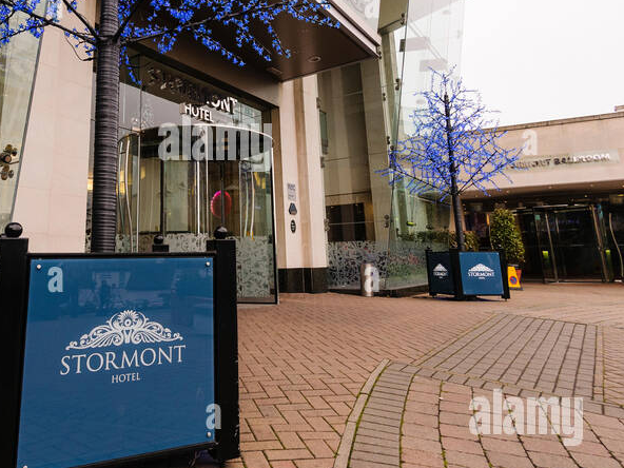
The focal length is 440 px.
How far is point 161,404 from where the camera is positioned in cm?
257

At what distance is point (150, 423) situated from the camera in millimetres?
2528

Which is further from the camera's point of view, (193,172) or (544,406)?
(193,172)

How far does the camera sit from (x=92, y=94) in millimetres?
6186

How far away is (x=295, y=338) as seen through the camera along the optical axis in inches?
260

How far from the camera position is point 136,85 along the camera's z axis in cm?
813

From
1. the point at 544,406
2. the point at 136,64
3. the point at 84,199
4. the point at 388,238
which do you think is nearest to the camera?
the point at 544,406

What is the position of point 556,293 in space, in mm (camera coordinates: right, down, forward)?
(7166, 1674, 16467)

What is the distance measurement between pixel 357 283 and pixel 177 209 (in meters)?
6.32

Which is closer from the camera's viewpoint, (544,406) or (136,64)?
(544,406)

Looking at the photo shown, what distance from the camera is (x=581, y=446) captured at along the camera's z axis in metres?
3.66

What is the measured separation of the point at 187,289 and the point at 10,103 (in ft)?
12.3

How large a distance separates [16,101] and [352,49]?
301 inches

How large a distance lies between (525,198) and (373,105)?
403 inches

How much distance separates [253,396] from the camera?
408 centimetres

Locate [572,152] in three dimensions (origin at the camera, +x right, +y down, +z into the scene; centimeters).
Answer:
(960, -349, 2004)

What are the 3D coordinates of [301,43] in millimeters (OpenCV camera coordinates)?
(-423, -4313, 9631)

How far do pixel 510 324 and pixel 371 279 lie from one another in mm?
4351

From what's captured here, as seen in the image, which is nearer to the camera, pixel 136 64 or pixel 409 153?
pixel 136 64

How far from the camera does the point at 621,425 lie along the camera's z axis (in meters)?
4.13

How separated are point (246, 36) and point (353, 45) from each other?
21.1ft

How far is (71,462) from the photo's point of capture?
2.24 metres

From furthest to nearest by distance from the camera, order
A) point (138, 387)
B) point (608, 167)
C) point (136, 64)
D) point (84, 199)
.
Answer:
point (608, 167), point (136, 64), point (84, 199), point (138, 387)
